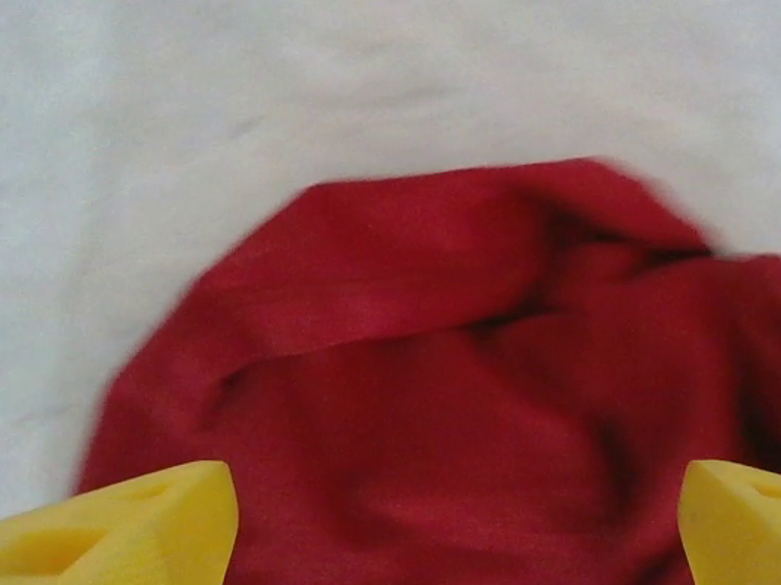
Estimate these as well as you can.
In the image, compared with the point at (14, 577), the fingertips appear higher.
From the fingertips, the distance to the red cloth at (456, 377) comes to 12.5 centimeters.
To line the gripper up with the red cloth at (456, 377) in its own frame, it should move 0.1 centimeters to the right and 5.9 centimeters down.
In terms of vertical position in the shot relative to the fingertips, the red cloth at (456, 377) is further up.
